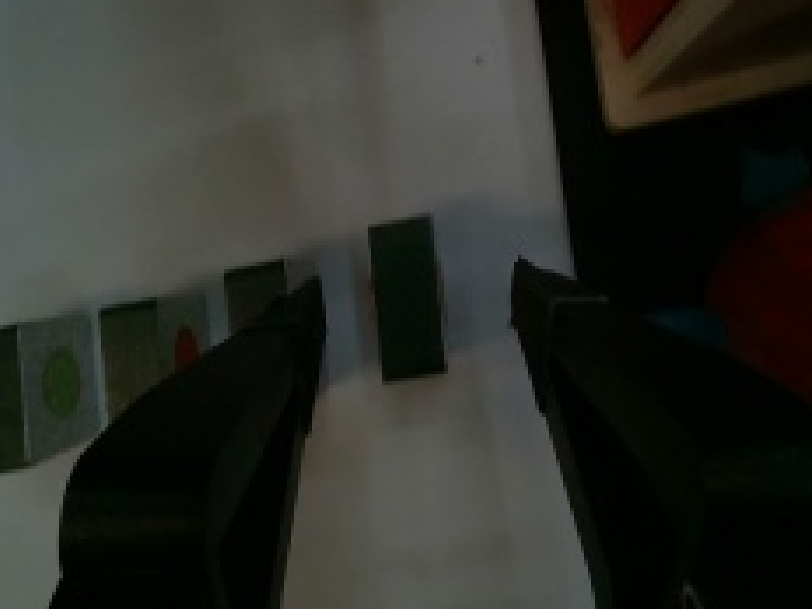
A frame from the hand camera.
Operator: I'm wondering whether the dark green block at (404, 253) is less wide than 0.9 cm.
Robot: No
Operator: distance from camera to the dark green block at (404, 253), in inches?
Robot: 7 in
